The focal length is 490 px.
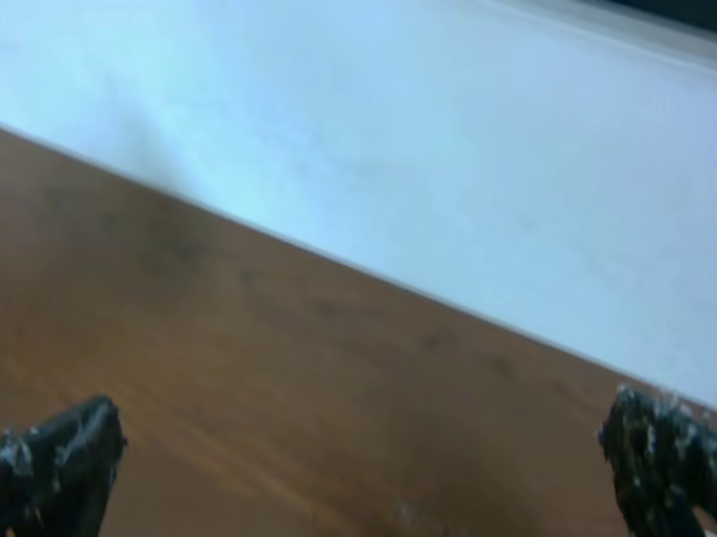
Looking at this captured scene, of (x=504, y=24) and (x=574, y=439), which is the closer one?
(x=504, y=24)

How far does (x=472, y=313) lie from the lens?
0.65m

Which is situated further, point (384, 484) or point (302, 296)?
point (302, 296)

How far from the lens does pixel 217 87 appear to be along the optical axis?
2.005 feet

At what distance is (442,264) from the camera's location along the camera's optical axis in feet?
2.13

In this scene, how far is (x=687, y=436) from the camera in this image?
0.07 m

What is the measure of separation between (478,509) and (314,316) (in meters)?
0.27

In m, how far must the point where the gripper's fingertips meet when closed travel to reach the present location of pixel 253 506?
0.34

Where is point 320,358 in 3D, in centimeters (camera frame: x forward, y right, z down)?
(52.7, -4.1, 9.8)

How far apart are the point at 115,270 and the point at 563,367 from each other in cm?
55.7

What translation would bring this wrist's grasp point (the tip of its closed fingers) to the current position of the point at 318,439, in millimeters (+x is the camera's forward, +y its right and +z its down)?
(354, -35, 124)

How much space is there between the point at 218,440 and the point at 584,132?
479mm

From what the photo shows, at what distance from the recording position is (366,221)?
2.128 feet

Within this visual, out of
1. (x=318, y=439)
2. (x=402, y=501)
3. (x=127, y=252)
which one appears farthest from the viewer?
(x=127, y=252)

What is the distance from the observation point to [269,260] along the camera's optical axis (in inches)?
25.23

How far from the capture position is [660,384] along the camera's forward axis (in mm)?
639

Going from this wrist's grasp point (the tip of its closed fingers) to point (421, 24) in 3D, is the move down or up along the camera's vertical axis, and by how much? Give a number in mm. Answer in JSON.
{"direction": "up", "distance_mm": 291}

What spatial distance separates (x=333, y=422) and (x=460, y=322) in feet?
0.79

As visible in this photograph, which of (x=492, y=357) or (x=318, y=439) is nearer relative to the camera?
(x=318, y=439)

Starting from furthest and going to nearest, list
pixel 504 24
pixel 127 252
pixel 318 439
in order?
1. pixel 127 252
2. pixel 504 24
3. pixel 318 439

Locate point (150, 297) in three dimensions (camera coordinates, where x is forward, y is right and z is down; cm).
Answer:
(53.7, -23.3, 3.3)

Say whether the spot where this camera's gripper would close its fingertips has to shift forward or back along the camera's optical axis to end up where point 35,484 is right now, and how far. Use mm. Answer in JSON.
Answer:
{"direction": "back", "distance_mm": 23}

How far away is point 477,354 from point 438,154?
0.806ft

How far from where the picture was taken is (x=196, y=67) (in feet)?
1.99

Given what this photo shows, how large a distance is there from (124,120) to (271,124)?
23.0cm

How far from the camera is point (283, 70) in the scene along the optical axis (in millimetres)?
575

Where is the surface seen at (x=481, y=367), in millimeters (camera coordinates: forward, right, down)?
(576, 146, 118)
